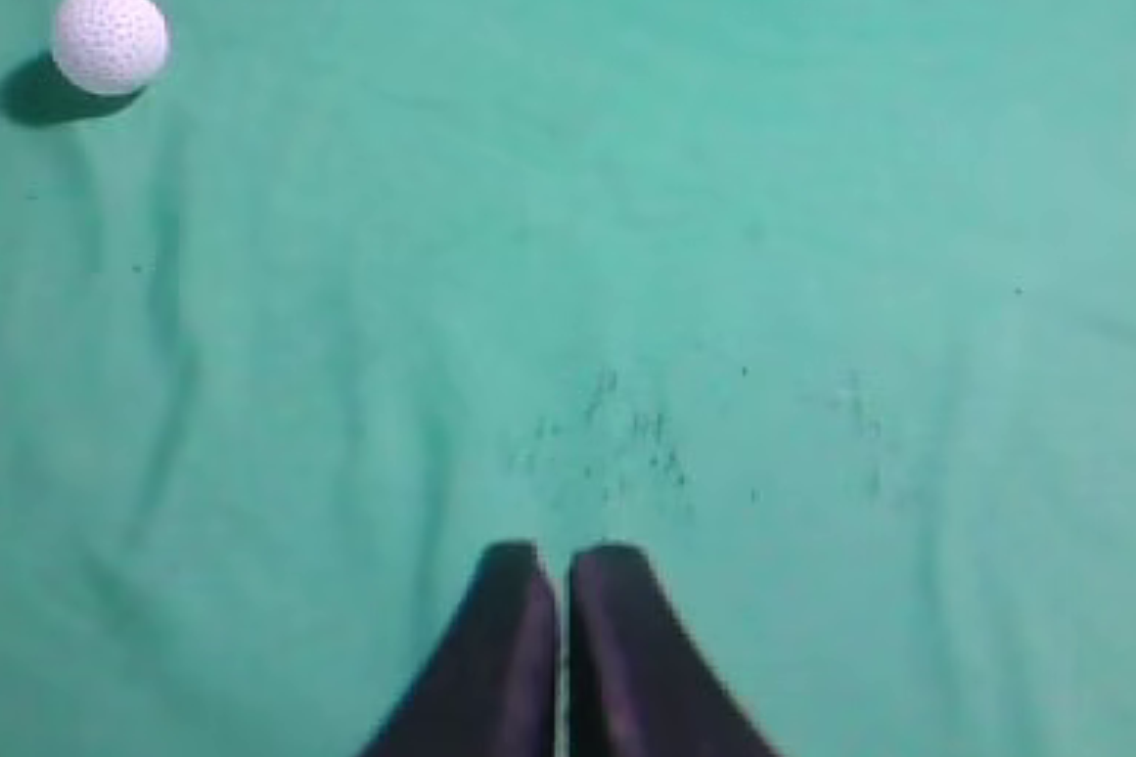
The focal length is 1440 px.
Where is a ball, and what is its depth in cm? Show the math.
Location: (107, 24)
Endpoints: (54, 39), (168, 39)
Size in pixels = 168 - 54 = 114 px
Real size: about 3.8 cm
Depth = focal length * real size / size in pixels = 1440 * 3.8 / 114 = 48.0 cm
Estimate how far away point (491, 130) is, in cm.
52.0
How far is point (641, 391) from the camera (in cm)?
45.2
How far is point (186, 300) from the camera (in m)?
0.481
